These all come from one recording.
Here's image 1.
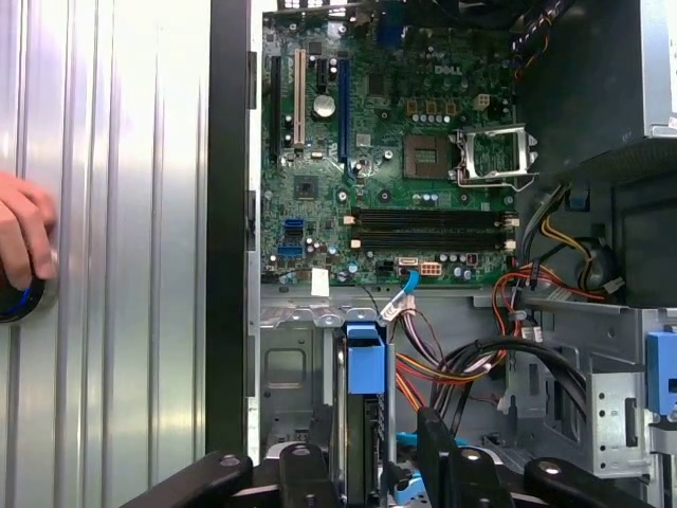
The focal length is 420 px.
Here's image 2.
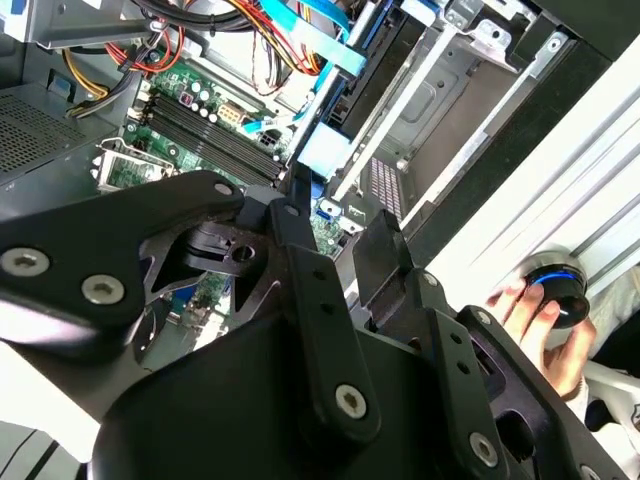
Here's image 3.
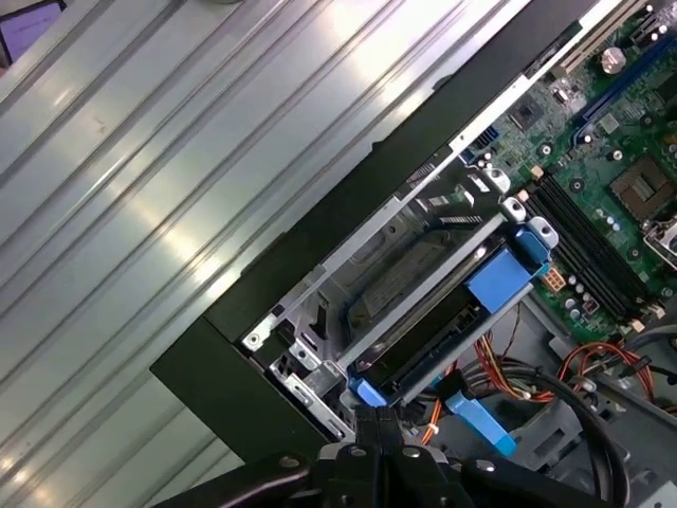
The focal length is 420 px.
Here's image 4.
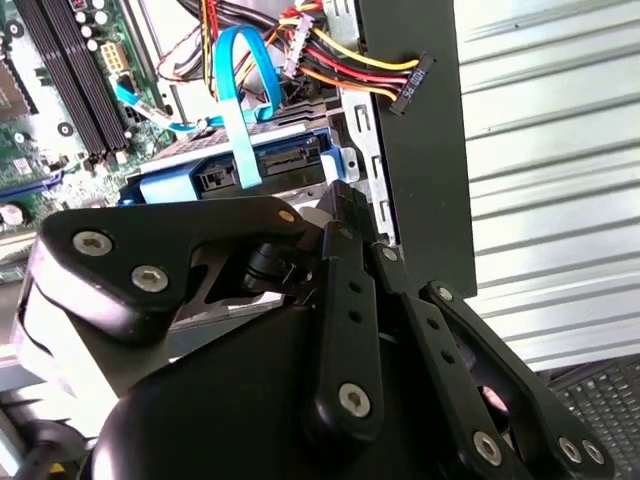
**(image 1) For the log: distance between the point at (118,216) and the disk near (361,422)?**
around 28.8cm

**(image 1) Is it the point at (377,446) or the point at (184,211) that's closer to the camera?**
the point at (377,446)

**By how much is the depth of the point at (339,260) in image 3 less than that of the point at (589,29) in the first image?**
11.2cm

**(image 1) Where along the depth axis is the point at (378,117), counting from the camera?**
around 38.7cm

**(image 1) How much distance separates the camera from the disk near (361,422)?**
around 23.8cm

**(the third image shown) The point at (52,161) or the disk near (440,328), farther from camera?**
the point at (52,161)

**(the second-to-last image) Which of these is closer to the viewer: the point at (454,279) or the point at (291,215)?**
the point at (454,279)

